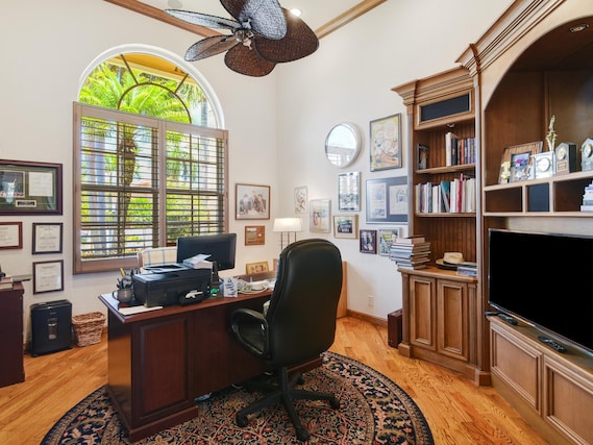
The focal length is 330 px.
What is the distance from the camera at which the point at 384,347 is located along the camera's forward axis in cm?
338

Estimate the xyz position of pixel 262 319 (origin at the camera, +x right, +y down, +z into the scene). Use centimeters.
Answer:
(-21, 58, 197)

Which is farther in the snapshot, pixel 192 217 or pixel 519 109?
pixel 192 217

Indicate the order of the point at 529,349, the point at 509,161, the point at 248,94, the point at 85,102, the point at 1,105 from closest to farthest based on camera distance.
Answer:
the point at 529,349
the point at 509,161
the point at 1,105
the point at 85,102
the point at 248,94

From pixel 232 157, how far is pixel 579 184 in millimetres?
3975

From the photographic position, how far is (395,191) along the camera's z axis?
12.5ft

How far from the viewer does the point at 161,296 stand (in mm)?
2074

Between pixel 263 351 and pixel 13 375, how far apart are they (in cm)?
223

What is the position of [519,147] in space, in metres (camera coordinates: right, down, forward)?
(1.65, -0.56, 2.50)

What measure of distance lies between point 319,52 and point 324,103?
76cm

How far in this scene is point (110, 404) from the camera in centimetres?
229

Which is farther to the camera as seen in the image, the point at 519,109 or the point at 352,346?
the point at 352,346

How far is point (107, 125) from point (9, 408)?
2873 millimetres

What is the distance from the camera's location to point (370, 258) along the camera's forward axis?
13.5ft

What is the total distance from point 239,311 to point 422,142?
8.03ft

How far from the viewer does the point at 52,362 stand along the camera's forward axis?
2972mm

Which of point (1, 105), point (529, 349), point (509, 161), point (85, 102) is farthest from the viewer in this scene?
point (85, 102)

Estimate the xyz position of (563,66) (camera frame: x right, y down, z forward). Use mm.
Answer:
(1859, -1093, 2362)

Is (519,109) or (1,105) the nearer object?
(519,109)

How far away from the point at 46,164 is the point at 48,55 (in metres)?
1.16

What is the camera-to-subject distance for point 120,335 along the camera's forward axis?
2071mm

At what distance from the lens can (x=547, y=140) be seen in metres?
2.30

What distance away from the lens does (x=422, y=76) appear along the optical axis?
3599 mm
